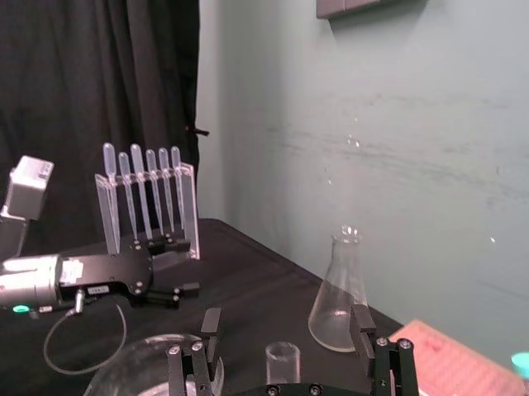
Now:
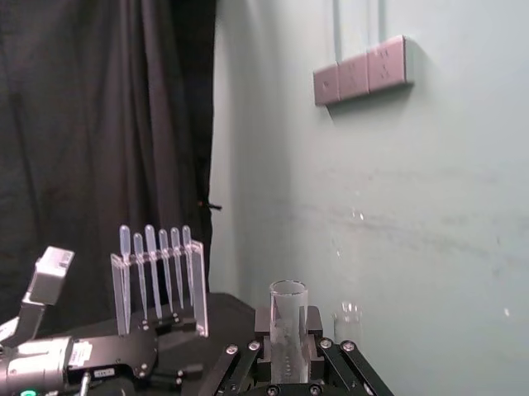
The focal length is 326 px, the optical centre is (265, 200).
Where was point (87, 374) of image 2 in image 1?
[80, 291]
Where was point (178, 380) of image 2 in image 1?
[175, 297]
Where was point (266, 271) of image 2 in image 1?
[255, 199]
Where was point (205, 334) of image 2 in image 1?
[196, 257]
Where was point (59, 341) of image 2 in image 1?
[47, 258]
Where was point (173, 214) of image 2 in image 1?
[159, 137]
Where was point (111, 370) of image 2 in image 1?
[106, 288]
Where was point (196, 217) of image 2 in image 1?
[183, 141]
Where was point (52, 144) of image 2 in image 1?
[15, 52]
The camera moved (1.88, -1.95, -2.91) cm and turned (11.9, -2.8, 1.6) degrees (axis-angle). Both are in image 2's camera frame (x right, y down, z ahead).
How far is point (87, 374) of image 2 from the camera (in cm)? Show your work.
In image 1: (80, 291)
Lens distortion: small
Corrected for the turn = (80, 291) rotated by (-11.9, 2.8, -1.6) degrees = (90, 371)
Shift in x = 90 - 87 = 3 px, too small to triangulate
Depth ≈ 36.2 cm
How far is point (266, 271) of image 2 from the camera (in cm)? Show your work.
In image 1: (255, 199)
Lens distortion: small
Corrected for the turn = (255, 199) rotated by (-11.9, 2.8, -1.6) degrees = (272, 268)
Shift in x = 272 - 266 = 6 px, too small to triangulate
Depth ≈ 121.9 cm
